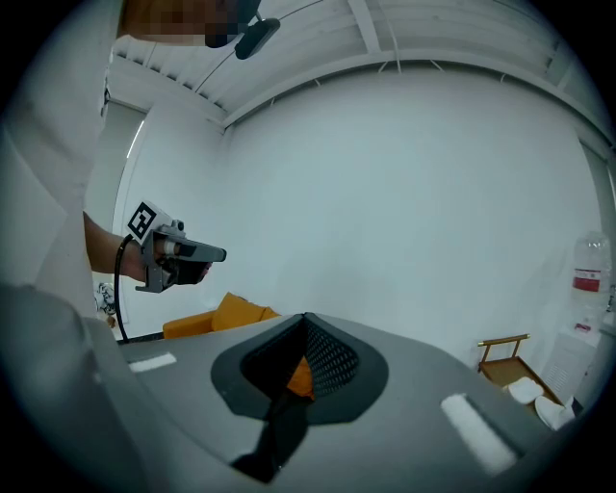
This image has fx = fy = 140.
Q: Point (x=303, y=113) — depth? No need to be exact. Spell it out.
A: One hundred six centimetres
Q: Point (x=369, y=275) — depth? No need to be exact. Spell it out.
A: Seventy-seven centimetres
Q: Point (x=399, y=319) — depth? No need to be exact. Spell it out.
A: Sixty-seven centimetres
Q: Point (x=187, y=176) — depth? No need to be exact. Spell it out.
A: One hundred thirty centimetres
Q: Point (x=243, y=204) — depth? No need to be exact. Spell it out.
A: One hundred thirty-three centimetres
